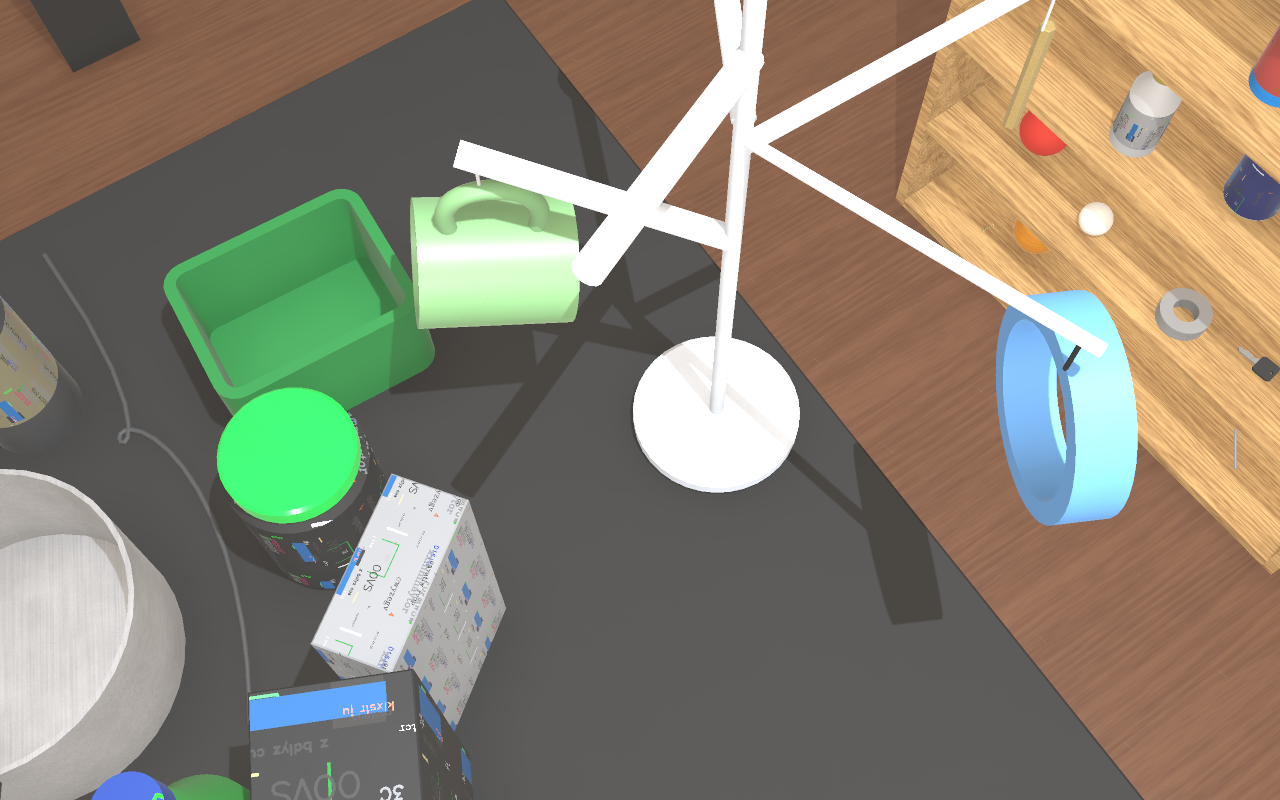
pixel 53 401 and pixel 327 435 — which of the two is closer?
pixel 327 435

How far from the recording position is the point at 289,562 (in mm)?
774

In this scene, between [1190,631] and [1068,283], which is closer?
[1190,631]

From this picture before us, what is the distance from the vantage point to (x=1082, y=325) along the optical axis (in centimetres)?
53.3

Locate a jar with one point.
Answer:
[301, 481]

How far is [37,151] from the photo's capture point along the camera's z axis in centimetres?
209.1

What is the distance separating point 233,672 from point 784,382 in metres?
0.372

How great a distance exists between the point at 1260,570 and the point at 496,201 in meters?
1.430

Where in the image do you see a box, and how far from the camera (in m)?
[416, 596], 0.629 m

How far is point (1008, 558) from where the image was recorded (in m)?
1.801

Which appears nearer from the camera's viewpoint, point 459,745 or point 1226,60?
point 459,745

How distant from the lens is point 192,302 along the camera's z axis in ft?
2.796

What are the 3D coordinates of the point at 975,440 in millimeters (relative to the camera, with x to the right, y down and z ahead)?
(457, 55, 1873)

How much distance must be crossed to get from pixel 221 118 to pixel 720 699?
1.612 meters

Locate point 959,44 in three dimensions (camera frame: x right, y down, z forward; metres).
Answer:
(0.393, -0.437, 1.688)

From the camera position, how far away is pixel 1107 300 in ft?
5.707

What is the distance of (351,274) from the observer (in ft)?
2.975

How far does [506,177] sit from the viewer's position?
0.647m

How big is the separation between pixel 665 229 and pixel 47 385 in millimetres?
407
